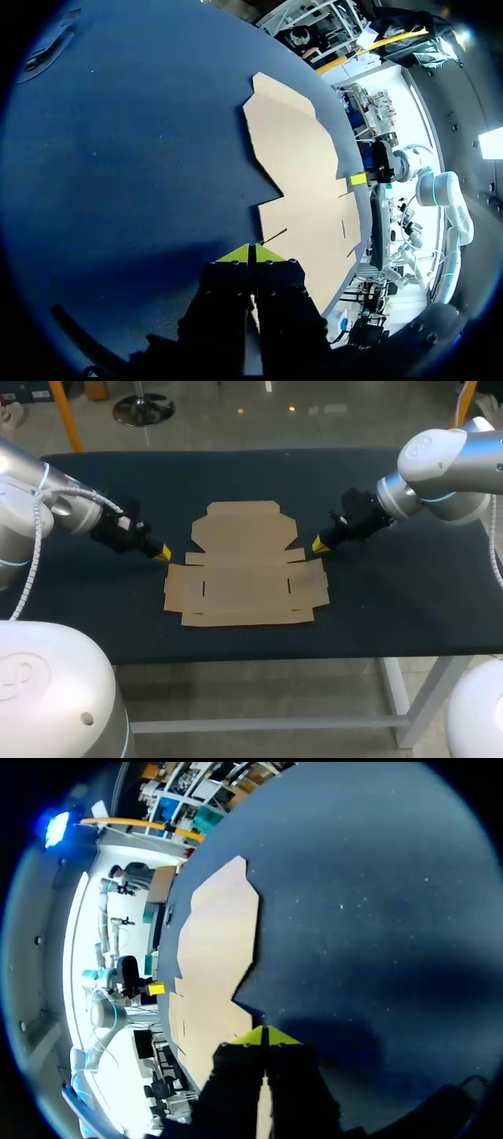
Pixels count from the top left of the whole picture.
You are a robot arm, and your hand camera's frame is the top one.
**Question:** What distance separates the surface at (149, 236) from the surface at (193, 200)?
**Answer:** 0.042 m.

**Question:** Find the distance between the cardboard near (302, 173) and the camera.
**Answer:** 0.223 m.

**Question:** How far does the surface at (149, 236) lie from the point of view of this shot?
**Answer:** 0.089 m.

